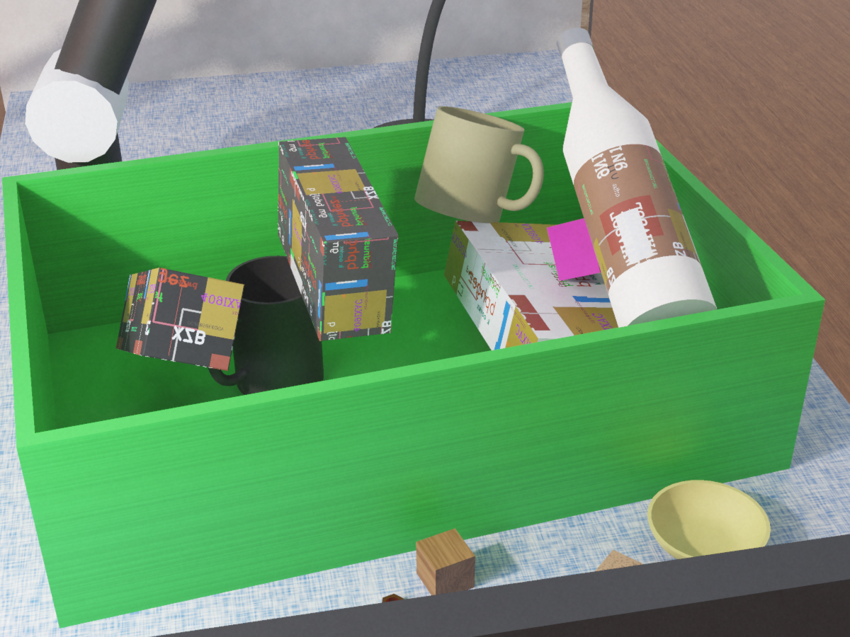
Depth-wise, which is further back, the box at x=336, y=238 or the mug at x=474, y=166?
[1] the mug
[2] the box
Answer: [1]
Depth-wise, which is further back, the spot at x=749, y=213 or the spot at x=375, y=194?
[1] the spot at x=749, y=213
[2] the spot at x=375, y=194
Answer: [1]
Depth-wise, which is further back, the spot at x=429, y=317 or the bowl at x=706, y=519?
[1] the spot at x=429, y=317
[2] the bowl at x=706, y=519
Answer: [1]
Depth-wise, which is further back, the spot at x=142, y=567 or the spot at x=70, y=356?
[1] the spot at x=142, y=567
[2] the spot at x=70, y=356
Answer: [2]
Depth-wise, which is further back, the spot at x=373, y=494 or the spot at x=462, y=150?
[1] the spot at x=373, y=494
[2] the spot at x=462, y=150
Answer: [2]
